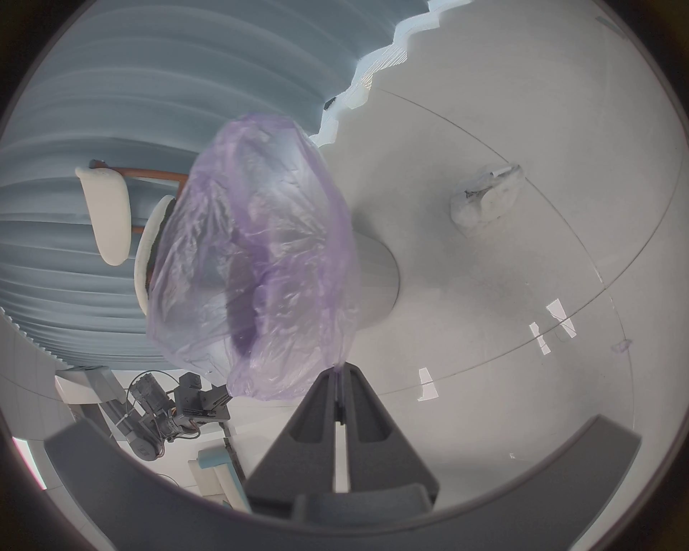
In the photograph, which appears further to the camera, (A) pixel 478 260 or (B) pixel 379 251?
(B) pixel 379 251

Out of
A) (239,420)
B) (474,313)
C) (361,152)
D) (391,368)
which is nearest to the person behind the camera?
(474,313)

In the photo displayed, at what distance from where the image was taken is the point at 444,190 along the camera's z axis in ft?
0.91

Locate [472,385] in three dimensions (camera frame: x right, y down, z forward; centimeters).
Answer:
(19.1, 16.2, 21.6)

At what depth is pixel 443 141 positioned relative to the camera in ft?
0.89

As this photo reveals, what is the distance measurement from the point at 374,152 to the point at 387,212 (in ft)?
0.54

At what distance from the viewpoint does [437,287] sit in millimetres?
279

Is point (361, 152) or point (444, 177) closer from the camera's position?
point (444, 177)

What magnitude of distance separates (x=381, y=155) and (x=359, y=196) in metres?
0.11

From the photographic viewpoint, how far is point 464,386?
224 millimetres

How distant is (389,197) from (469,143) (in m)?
0.18

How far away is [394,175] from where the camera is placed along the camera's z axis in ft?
1.14

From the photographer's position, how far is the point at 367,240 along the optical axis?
1.049ft

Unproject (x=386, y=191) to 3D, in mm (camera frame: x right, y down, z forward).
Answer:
(90, -174, 359)

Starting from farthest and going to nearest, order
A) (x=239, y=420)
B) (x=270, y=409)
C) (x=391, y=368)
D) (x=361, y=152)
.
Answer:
(x=239, y=420)
(x=270, y=409)
(x=361, y=152)
(x=391, y=368)

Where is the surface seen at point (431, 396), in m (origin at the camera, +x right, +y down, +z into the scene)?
(0.146, 0.200, 0.258)

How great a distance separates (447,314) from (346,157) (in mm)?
446

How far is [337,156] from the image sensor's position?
0.47m

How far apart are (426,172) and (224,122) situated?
609mm

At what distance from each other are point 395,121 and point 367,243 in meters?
0.31

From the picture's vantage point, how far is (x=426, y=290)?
0.963 ft

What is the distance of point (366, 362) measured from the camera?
0.36 metres

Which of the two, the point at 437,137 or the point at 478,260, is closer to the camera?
the point at 478,260
